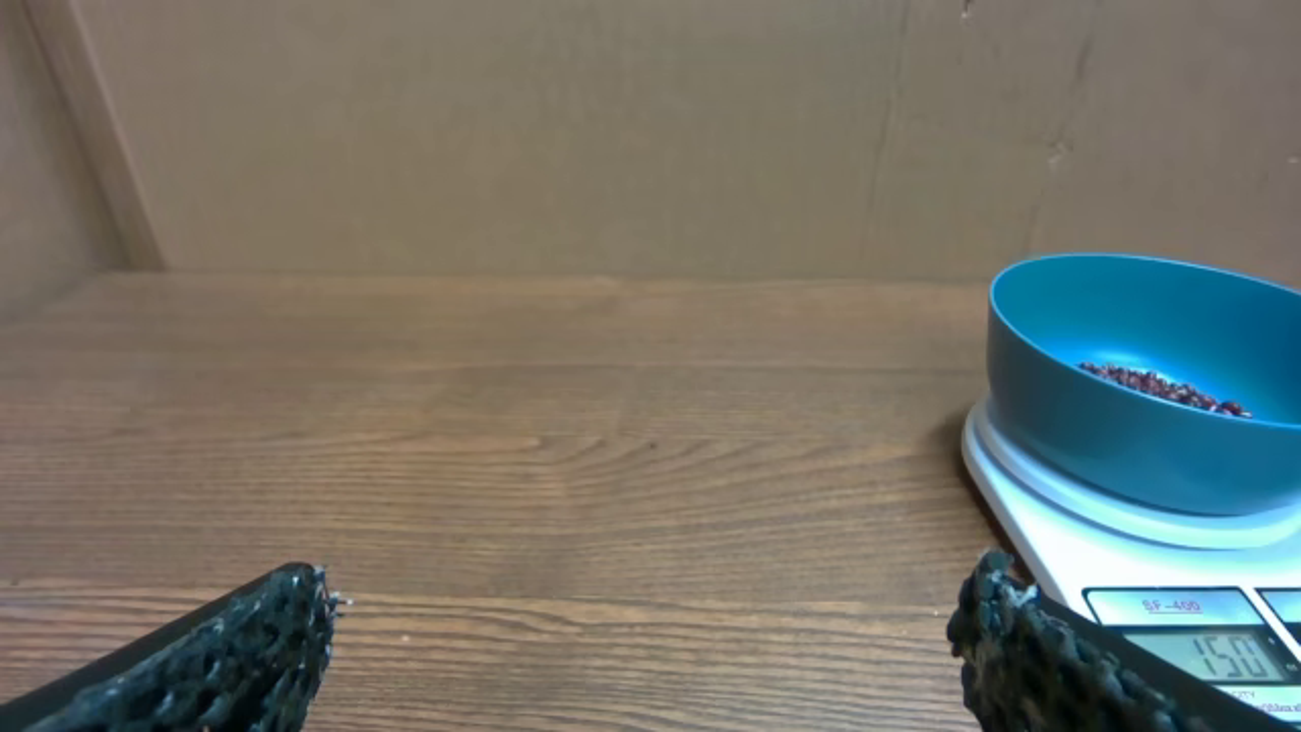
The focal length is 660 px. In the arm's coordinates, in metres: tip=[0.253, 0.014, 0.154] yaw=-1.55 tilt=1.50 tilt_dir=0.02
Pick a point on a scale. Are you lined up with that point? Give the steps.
Scale: pixel (1182, 578)
Spot straight below the gripper: below the image
Gap right in the image ≈ 0.228 m
Gap up in the image ≈ 0.132 m
Image right, in the arm's axes = (cos(yaw), sin(yaw)) = (cos(-1.55), sin(-1.55)) = (0.021, -1.000)
Image up, in the arm's axes = (-sin(yaw), cos(yaw)) = (1.000, 0.021)
Move = gap right · image right + gap up · image up = 0.228 · (0.021, -1.000) + 0.132 · (1.000, 0.021) = (0.137, -0.225) m
Goal = tip + move = (0.253, 0.014) + (0.137, -0.225) = (0.390, -0.211) m
Distance to move = √(0.137² + (-0.225)²) = 0.263 m
Lined up (within 0.02 m)? 0.263 ≥ 0.02, so no
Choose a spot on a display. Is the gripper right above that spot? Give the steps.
Display: pixel (1216, 653)
Spot straight below the gripper: below the image
Gap right in the image ≈ 0.220 m
Gap up in the image ≈ 0.099 m
Image right, in the arm's axes = (cos(yaw), sin(yaw)) = (cos(-1.55), sin(-1.55)) = (0.021, -1.000)
Image up, in the arm's axes = (-sin(yaw), cos(yaw)) = (1.000, 0.021)
Move = gap right · image right + gap up · image up = 0.220 · (0.021, -1.000) + 0.099 · (1.000, 0.021) = (0.104, -0.218) m
Goal = tip + move = (0.253, 0.014) + (0.104, -0.218) = (0.357, -0.204) m
Distance to move = √(0.104² + (-0.218)²) = 0.242 m
Lined up (within 0.02 m)? 0.242 ≥ 0.02, so no
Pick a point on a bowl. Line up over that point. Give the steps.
Bowl: pixel (1186, 322)
Spot straight below the gripper: below the image
Gap right in the image ≈ 0.301 m
Gap up in the image ≈ 0.268 m
Image right, in the arm's axes = (cos(yaw), sin(yaw)) = (cos(-1.55), sin(-1.55)) = (0.021, -1.000)
Image up, in the arm's axes = (-sin(yaw), cos(yaw)) = (1.000, 0.021)
Move = gap right · image right + gap up · image up = 0.301 · (0.021, -1.000) + 0.268 · (1.000, 0.021) = (0.274, -0.295) m
Goal = tip + move = (0.253, 0.014) + (0.274, -0.295) = (0.527, -0.281) m
Distance to move = √(0.274² + (-0.295)²) = 0.403 m
Lined up already (within 0.02 m)? 0.403 ≥ 0.02, so no
